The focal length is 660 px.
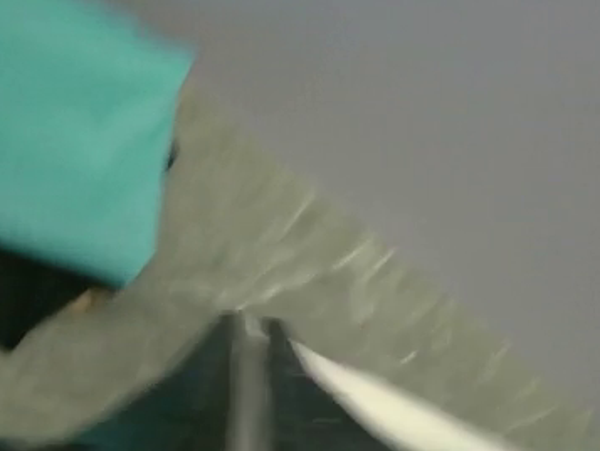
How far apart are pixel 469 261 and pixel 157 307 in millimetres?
309

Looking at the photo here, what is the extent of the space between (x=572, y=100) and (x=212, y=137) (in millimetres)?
284

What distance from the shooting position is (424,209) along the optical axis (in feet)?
1.971

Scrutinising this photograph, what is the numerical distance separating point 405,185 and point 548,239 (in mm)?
133

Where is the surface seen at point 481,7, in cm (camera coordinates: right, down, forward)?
(11.8, -14.2, 43.8)

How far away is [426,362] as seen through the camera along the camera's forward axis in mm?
635

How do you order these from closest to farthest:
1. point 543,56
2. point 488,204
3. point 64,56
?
1. point 64,56
2. point 543,56
3. point 488,204

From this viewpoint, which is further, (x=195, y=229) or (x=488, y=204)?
(x=488, y=204)

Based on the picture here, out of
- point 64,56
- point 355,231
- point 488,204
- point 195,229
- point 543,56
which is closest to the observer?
point 64,56

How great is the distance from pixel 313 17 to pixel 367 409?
0.326 m

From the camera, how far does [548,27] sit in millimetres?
432

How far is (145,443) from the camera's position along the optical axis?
0.076 metres

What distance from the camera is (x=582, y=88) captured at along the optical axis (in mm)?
457

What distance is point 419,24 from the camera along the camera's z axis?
1.516 ft

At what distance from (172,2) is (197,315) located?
9.63 inches

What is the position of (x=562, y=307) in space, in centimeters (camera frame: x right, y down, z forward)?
(25.4, 8.0, 64.3)

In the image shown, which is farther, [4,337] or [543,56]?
[543,56]

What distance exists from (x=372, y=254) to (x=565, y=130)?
0.217 meters

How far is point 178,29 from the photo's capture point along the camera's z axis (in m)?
0.536

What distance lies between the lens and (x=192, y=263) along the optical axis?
51.5 centimetres

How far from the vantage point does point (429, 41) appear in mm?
470

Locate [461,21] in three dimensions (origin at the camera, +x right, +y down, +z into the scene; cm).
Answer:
(10.8, -13.6, 44.9)

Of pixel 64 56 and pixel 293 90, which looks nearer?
pixel 64 56
